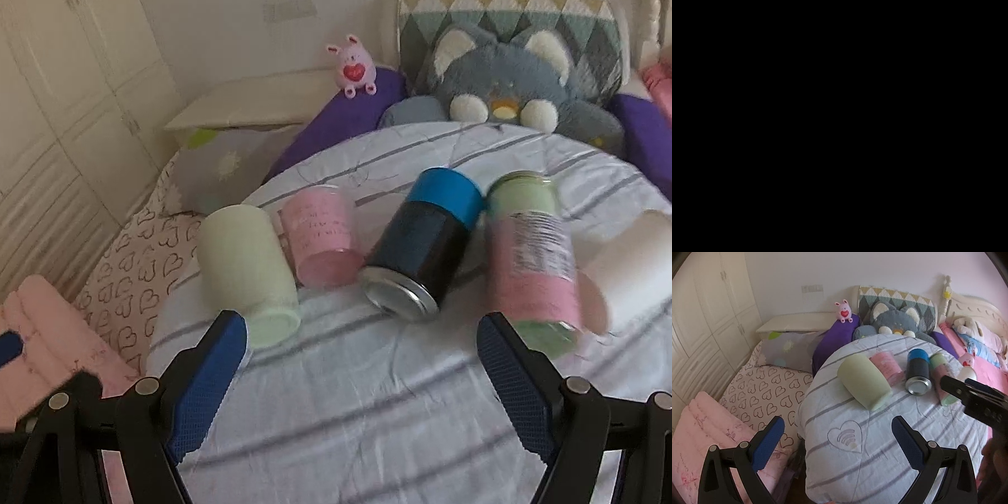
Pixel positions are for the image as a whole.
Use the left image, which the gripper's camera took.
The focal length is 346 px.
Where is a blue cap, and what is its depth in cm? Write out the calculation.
Location: (447, 192)
Endpoints: (417, 179), (482, 209)
Apparent span = sqrt((482 - 417)^2 + (209 - 179)^2) = 72 px
Actual span ≈ 5.9 cm
Depth = focal length * actual span / apparent span = 346 * 5.9 / 72 = 28.4 cm
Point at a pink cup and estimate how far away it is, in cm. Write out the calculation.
Location: (323, 236)
Endpoints: (310, 187), (329, 288)
Apparent span = sqrt((329 - 310)^2 + (288 - 187)^2) = 103 px
Actual span ≈ 8.8 cm
Depth = focal length * actual span / apparent span = 346 * 8.8 / 103 = 29.6 cm
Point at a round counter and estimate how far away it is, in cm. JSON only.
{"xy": [367, 447], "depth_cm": 19.5}
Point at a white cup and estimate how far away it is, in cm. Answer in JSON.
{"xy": [637, 270], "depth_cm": 17.8}
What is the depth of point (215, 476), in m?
0.188
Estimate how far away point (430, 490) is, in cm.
16.6
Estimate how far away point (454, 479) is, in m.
0.167
